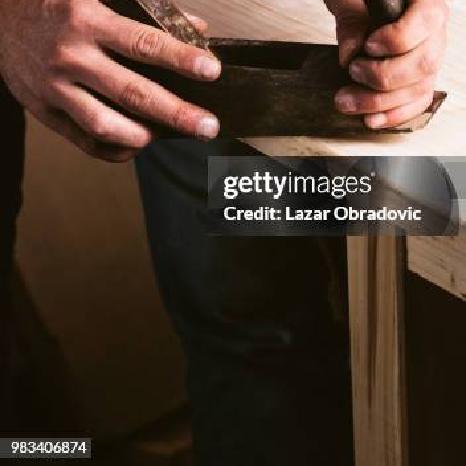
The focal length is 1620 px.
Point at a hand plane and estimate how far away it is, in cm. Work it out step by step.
Location: (265, 69)
Endpoints: (103, 0), (440, 103)
Apparent size = sqrt((440 - 103)^2 + (103 - 0)^2) = 352 px
True size ≈ 22.0 cm
Distance from the camera = focal length * true size / apparent size = 1620 * 22.0 / 352 = 101.2 cm
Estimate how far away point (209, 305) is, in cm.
139.2
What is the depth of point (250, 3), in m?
1.17
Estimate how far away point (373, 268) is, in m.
1.01
